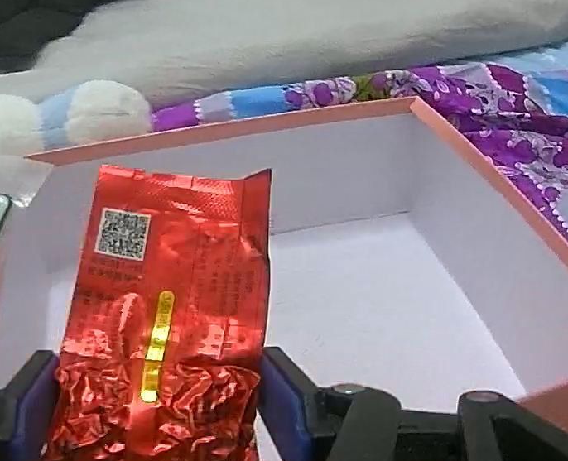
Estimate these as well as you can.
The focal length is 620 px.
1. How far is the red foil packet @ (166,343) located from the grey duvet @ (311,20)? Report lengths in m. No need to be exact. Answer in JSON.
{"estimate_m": 0.73}
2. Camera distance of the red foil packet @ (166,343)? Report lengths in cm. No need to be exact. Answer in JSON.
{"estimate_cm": 14}
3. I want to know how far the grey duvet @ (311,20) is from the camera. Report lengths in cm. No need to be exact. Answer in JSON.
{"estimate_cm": 80}
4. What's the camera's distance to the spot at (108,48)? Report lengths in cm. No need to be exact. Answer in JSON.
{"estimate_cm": 78}
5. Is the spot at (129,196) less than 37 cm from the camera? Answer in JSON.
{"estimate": true}
